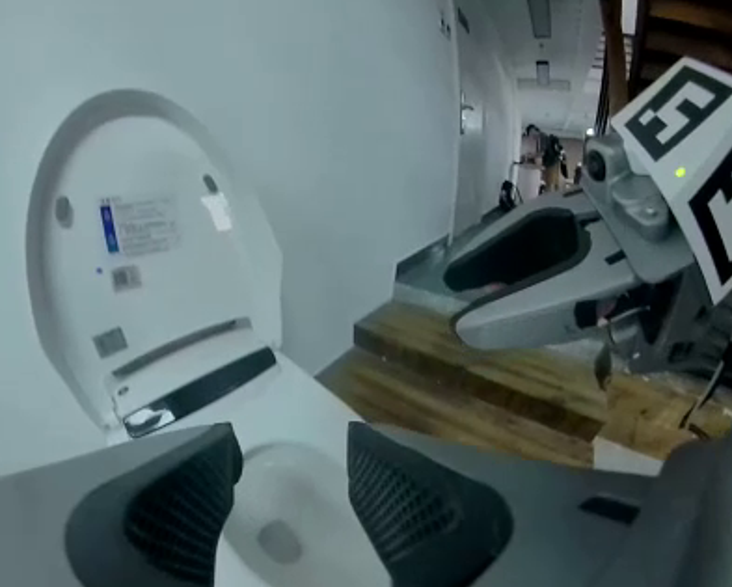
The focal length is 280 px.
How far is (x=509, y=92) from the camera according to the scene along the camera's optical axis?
3759 millimetres

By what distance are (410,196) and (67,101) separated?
4.529 ft

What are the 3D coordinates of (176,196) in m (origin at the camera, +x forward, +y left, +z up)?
(0.407, 0.329, 0.176)

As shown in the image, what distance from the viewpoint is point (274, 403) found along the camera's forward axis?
481mm

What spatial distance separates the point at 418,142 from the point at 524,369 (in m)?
1.135

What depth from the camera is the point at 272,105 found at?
61.3 centimetres

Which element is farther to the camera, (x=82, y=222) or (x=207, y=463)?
(x=82, y=222)

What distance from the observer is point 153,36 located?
322mm

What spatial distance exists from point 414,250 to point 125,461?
160.6 centimetres

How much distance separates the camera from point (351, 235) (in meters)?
1.048

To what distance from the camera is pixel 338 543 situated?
47.7cm

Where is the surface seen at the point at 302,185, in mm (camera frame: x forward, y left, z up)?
(778, 175, 318)

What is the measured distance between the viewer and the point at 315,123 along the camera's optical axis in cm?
75.8

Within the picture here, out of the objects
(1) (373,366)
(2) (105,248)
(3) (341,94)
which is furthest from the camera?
(1) (373,366)

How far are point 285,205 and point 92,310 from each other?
1.829 ft

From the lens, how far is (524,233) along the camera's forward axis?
196 millimetres

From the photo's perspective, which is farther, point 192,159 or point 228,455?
point 192,159

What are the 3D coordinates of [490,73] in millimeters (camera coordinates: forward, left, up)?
(2609, -1485, 2313)

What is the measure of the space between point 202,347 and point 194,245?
0.206 metres

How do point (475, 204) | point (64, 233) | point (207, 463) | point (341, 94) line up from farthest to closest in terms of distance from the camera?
1. point (475, 204)
2. point (341, 94)
3. point (64, 233)
4. point (207, 463)

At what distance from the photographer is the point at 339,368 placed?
3.708ft

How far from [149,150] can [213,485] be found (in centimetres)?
52.9

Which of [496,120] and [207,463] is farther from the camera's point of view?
[496,120]
